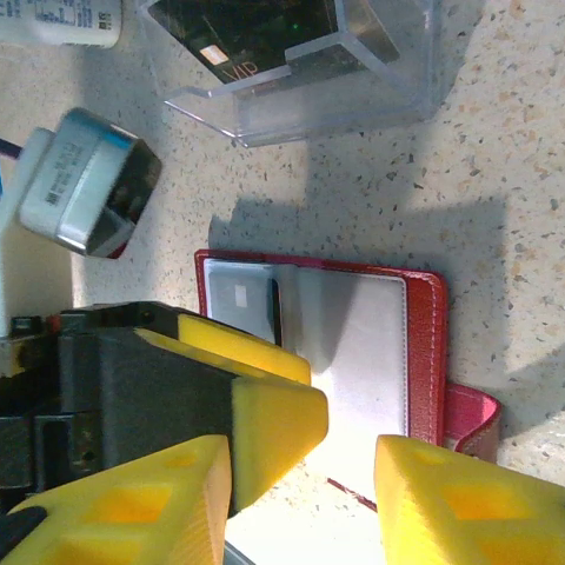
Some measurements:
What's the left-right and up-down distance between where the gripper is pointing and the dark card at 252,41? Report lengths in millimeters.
Centering the claw on the dark card at 252,41 means moving it 18 mm to the left and 79 mm up.

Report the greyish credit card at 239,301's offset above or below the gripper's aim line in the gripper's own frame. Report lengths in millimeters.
In the end effector's frame, the vertical correction needed to align with the greyish credit card at 239,301 is 37 mm down.

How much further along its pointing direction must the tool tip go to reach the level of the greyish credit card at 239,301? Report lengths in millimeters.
Only counting the approach direction, the greyish credit card at 239,301 is forward of the fingertip plane by 136 mm.

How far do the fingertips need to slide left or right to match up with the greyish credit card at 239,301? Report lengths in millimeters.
The side offset from the fingertips to the greyish credit card at 239,301 works out to 30 mm to the left.

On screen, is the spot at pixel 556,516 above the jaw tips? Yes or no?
No.

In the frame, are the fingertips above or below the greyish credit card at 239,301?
In the frame, the fingertips are below the greyish credit card at 239,301.

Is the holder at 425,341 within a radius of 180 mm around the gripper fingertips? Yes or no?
Yes.

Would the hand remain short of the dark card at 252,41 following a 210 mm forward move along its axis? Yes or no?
No.

